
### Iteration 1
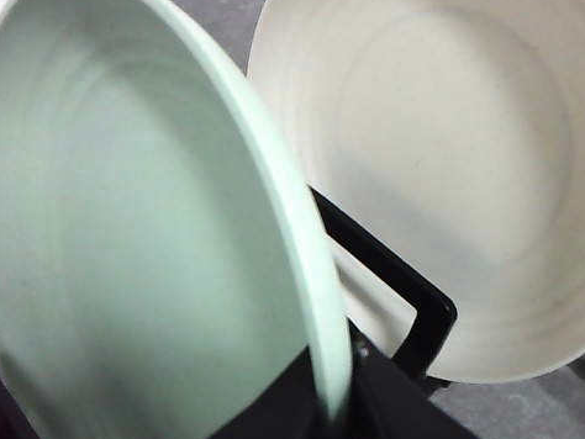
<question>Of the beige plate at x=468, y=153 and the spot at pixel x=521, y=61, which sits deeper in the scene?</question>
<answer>The beige plate at x=468, y=153.</answer>

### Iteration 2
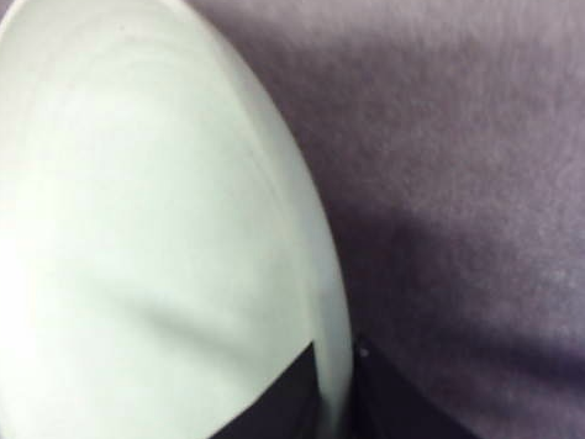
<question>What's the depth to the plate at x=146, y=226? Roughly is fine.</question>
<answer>21cm.</answer>
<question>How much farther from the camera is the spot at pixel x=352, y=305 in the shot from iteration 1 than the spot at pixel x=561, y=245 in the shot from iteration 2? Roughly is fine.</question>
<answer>14cm.</answer>
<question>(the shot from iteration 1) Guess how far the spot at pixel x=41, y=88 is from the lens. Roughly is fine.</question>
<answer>19cm.</answer>

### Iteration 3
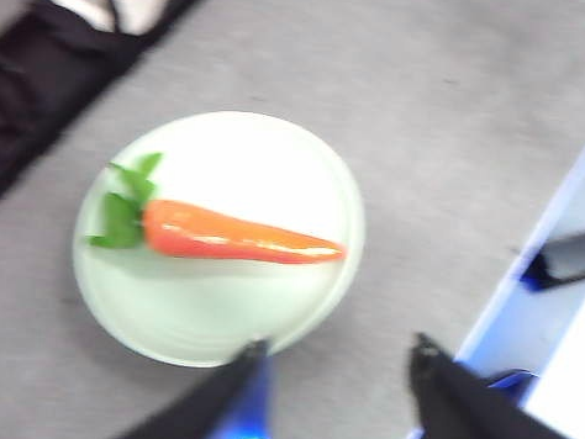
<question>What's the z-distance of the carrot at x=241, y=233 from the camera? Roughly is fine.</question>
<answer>41cm.</answer>
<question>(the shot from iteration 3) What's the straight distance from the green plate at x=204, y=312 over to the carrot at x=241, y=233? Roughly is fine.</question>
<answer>6cm.</answer>

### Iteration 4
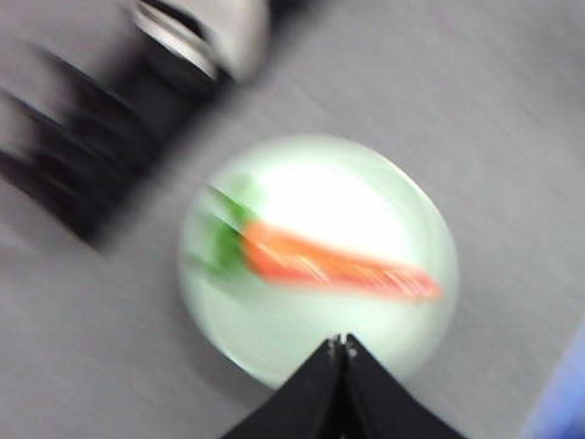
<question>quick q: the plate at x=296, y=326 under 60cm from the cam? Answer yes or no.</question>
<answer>Yes.</answer>
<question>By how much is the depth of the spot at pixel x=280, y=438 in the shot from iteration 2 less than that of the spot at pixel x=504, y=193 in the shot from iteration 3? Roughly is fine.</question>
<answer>35cm.</answer>
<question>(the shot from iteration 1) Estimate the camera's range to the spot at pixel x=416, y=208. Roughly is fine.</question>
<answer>26cm.</answer>
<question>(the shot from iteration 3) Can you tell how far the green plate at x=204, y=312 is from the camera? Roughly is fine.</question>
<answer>41cm.</answer>
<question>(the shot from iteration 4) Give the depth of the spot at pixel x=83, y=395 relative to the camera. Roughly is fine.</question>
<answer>44cm.</answer>
